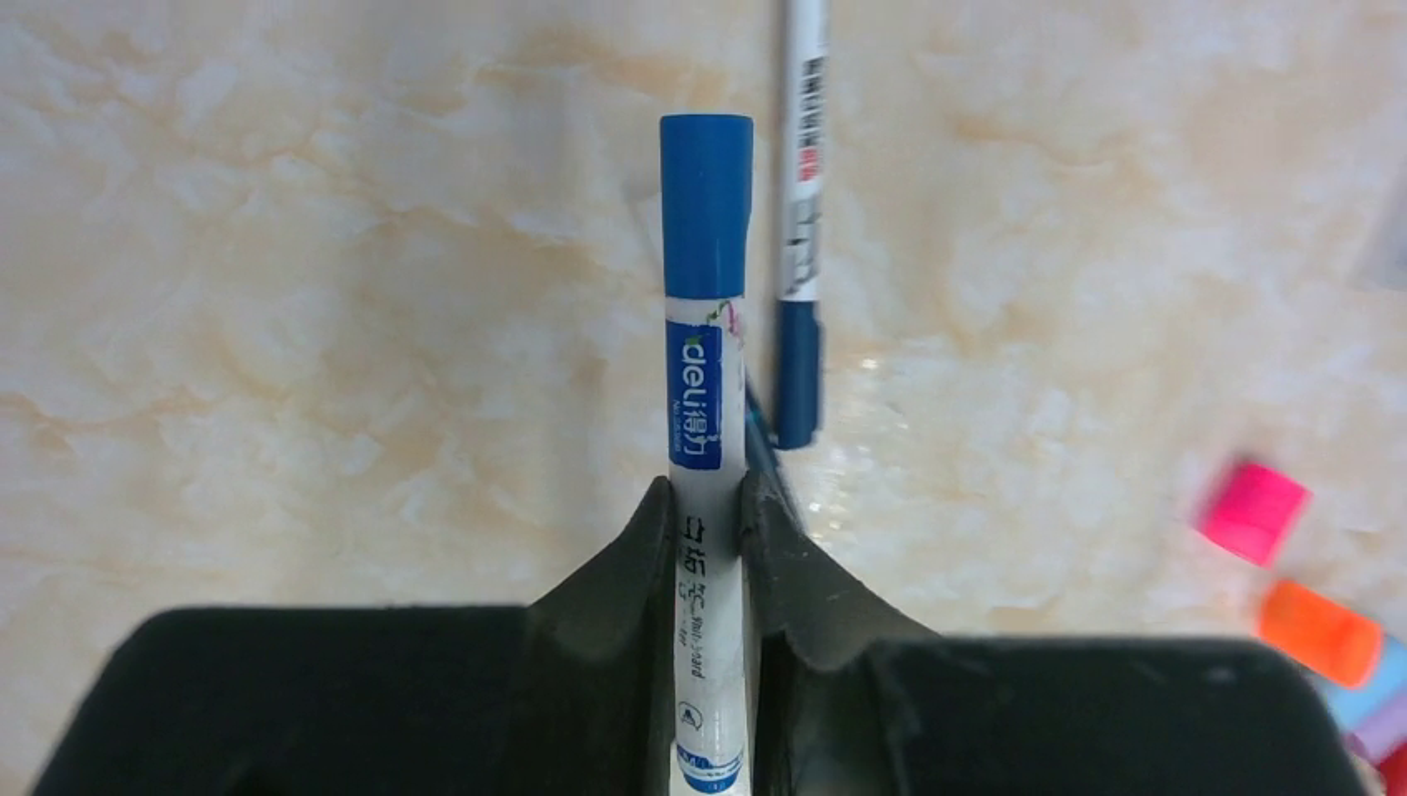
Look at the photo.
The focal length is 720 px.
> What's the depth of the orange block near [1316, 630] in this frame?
25.2 cm
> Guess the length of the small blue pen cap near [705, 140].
3.0 cm
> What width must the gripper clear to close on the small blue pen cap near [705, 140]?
1.5 cm
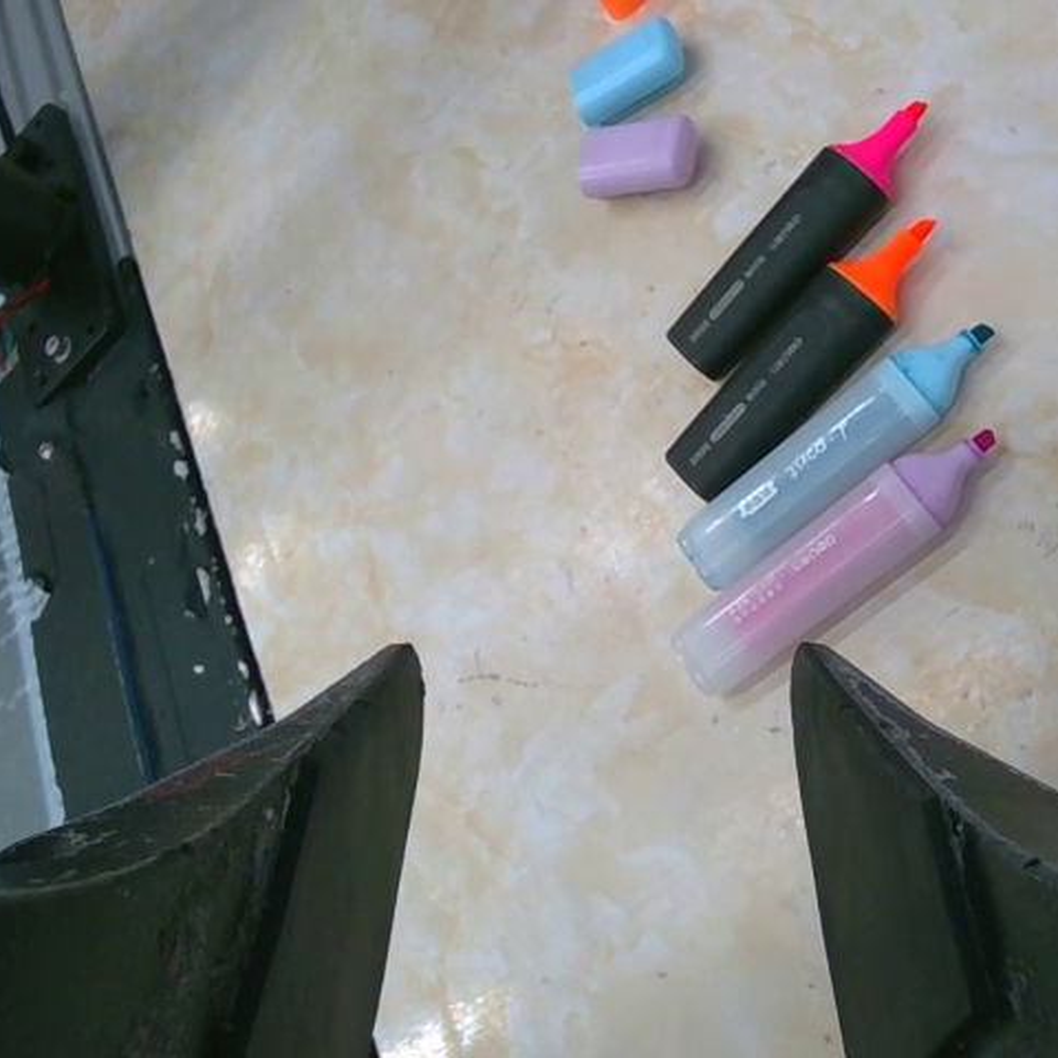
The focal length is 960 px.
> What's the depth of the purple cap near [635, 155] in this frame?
31.3 cm
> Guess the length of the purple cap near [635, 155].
4.0 cm
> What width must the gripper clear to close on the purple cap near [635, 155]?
2.3 cm
